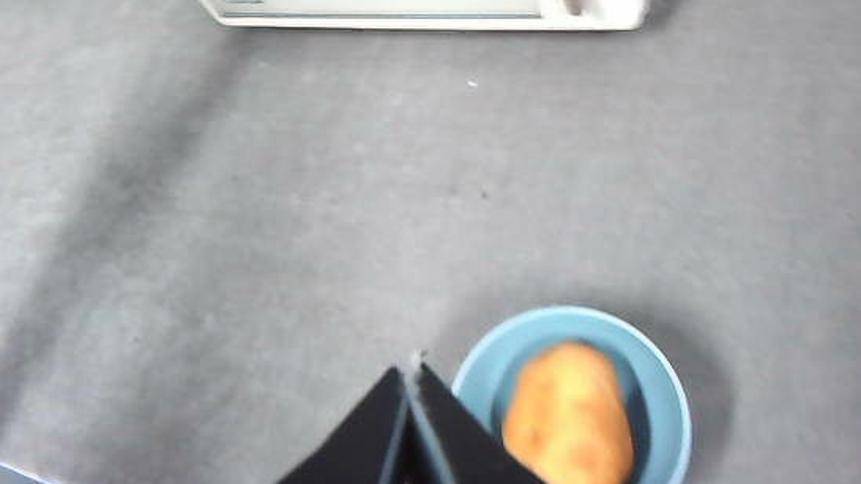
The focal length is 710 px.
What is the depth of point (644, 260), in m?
0.434
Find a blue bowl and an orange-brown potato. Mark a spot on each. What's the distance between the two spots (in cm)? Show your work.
Blue bowl: pixel (653, 412), depth ~ 37.1 cm
Orange-brown potato: pixel (571, 424), depth ~ 35.1 cm
Gap in the image plane ~ 4.7 cm
Depth gap = 37.1 - 35.1 = 2.0 cm
Distance = sqrt(gap in the image plane**2 + depth gap**2) = sqrt(4.7**2 + 2.0**2) = 5.1 cm
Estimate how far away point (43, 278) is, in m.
0.609
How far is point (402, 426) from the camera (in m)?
0.106
